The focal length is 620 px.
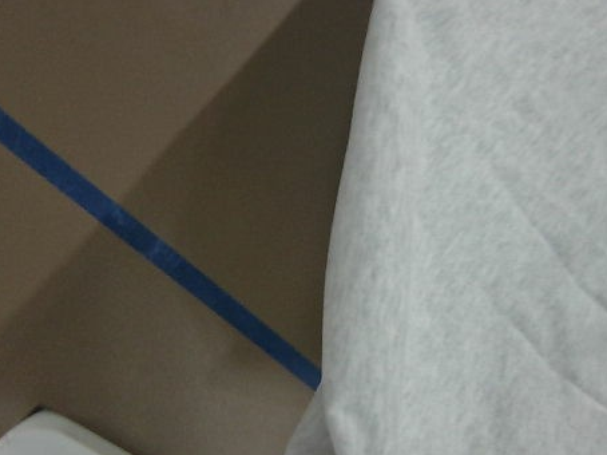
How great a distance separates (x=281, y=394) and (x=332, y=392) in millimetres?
107

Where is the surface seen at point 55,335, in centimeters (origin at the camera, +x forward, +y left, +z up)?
(25.8, 10.2, -4.4)

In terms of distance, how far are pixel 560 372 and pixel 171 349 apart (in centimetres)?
17.1

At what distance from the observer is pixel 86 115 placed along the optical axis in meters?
0.238

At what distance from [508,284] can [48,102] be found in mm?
198

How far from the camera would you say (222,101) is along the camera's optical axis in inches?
9.78

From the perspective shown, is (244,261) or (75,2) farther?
(244,261)

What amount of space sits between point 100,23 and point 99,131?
40 millimetres

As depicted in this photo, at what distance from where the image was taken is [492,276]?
0.860 ft

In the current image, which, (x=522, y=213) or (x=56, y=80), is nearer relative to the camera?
(x=56, y=80)

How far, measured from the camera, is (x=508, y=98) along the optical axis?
25.2 centimetres

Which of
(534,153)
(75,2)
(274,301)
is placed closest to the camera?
(75,2)

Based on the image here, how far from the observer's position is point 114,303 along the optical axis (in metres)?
0.260

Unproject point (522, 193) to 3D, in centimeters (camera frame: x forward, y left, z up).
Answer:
(26.0, -9.2, 1.4)

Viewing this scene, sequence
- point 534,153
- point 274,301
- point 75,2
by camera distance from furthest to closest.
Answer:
1. point 274,301
2. point 534,153
3. point 75,2

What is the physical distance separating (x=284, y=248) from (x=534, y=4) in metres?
0.143

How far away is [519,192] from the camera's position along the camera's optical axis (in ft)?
0.851

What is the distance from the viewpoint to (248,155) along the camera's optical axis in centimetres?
25.7

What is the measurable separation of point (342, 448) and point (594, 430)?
156mm

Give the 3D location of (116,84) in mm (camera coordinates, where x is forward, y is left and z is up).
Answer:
(238, 71, 54)

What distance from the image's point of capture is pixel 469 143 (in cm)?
25.2

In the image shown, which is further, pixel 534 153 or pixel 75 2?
pixel 534 153

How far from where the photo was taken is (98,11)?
229mm
